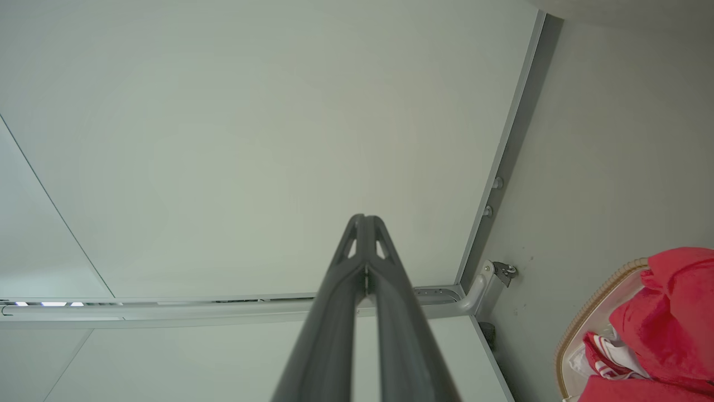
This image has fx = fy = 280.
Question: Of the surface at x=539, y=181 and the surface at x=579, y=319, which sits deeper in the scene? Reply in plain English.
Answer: That would be the surface at x=539, y=181.

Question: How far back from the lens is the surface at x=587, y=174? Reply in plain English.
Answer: That's 51.8 centimetres.

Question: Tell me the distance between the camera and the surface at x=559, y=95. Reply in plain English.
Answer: 57.8 centimetres.

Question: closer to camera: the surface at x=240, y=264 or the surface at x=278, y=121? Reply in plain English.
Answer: The surface at x=278, y=121 is in front.

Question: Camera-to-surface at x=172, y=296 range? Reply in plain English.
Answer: Approximately 84.9 centimetres.

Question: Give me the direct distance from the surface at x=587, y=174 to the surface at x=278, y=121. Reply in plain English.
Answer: 64.4 centimetres or so.

